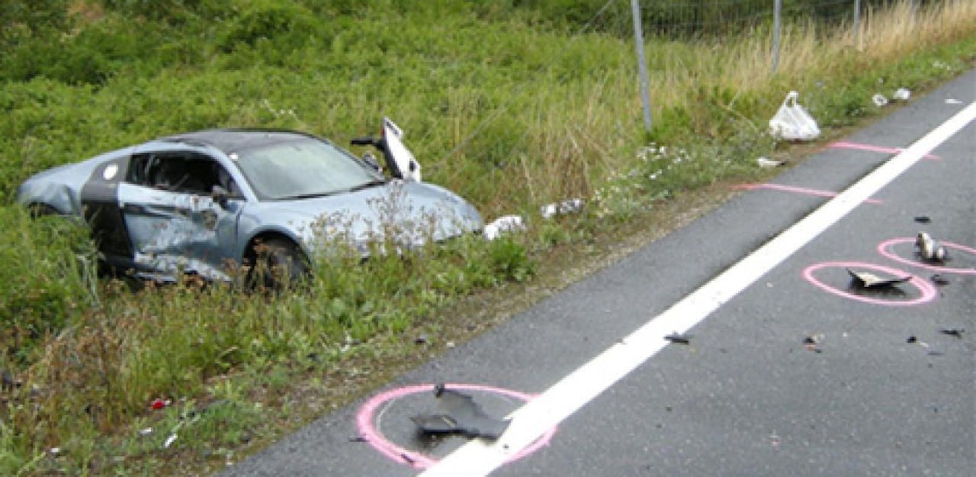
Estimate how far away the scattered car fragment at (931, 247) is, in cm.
607.0
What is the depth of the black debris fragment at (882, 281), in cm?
559.4
